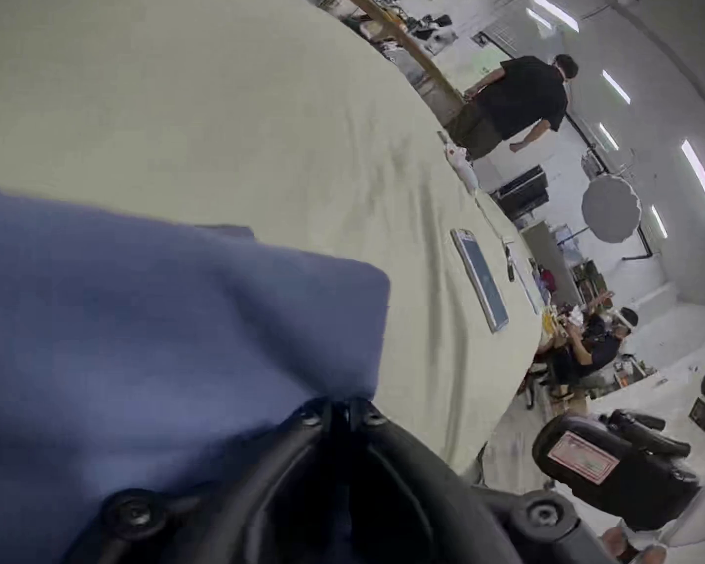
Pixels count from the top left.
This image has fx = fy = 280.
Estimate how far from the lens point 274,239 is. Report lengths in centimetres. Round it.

15

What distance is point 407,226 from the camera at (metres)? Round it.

0.27

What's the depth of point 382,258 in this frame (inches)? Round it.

8

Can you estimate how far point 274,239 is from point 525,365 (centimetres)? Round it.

45

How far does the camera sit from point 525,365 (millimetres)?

405

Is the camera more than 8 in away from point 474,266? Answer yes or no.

Yes

